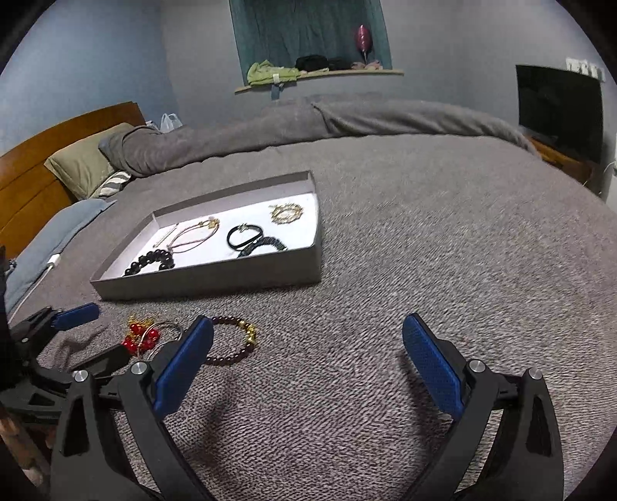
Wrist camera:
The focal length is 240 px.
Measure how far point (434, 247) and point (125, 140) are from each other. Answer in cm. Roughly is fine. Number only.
134
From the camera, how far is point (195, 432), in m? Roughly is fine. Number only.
0.10
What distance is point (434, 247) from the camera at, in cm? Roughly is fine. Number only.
19
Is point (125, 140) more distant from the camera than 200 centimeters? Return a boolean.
false
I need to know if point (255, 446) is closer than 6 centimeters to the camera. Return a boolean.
false
